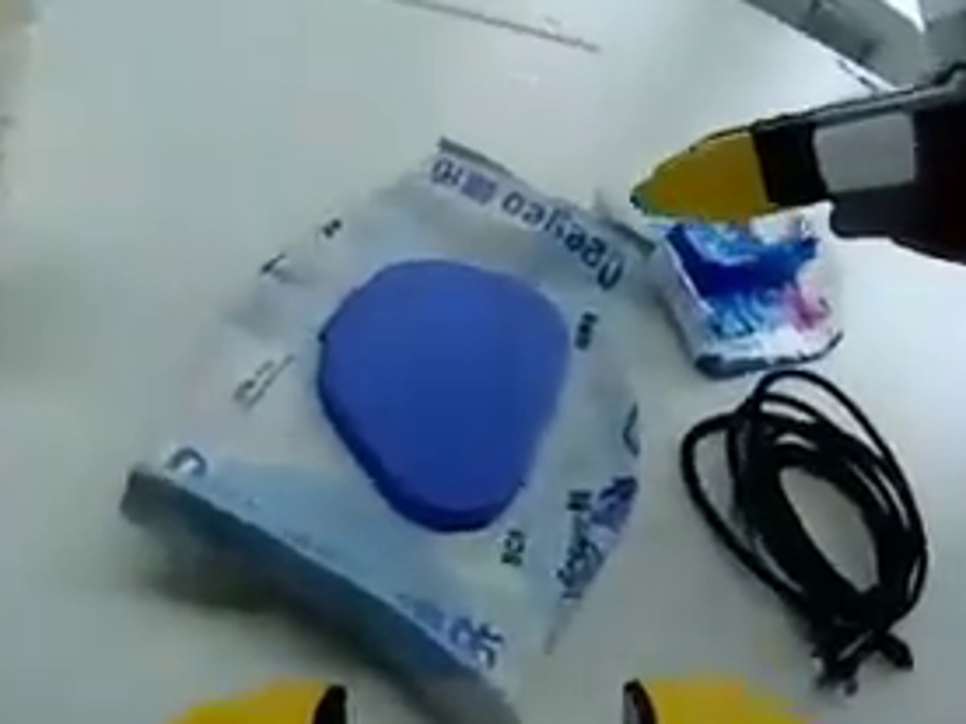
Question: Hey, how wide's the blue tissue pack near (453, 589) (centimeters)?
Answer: 13.0cm

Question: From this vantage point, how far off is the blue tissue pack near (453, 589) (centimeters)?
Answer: 17.5cm

